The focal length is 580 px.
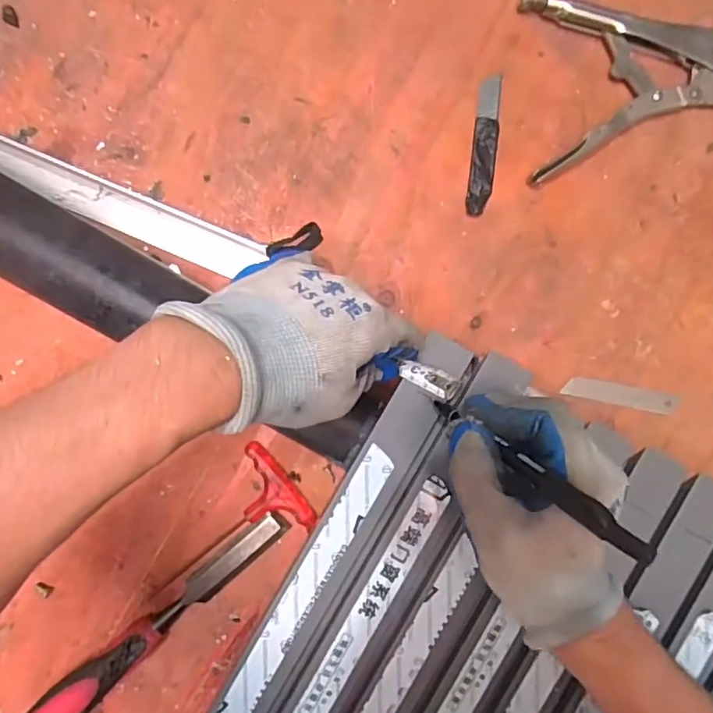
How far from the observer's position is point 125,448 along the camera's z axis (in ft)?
0.80

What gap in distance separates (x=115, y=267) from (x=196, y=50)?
0.20 metres

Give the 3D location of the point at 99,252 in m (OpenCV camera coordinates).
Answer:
(-0.175, -0.071, 0.391)

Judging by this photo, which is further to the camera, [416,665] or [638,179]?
[638,179]

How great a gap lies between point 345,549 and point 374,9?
41.4 cm

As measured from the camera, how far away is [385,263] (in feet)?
1.53

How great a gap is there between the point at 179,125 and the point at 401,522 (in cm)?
34.8

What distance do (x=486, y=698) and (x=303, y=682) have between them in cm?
12.3

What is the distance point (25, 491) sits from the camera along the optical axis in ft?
0.74

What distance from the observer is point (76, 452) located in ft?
0.77

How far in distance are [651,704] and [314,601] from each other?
0.650ft

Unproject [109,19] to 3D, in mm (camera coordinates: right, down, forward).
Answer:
(-195, -266, 454)

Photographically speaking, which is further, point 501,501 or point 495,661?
point 495,661

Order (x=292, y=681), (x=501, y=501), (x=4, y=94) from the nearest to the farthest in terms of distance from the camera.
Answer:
1. (x=501, y=501)
2. (x=292, y=681)
3. (x=4, y=94)

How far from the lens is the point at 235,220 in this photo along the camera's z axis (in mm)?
462

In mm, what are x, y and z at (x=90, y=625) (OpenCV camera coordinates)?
(-211, 214, 458)

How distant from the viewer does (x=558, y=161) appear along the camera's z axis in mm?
454

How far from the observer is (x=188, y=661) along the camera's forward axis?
46.6 cm

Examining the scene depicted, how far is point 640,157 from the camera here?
46.8 centimetres

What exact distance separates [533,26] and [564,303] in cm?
22.2

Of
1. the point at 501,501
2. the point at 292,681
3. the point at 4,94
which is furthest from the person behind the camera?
the point at 4,94

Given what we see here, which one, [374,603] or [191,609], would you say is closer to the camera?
[374,603]

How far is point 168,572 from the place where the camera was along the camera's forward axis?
1.509 ft
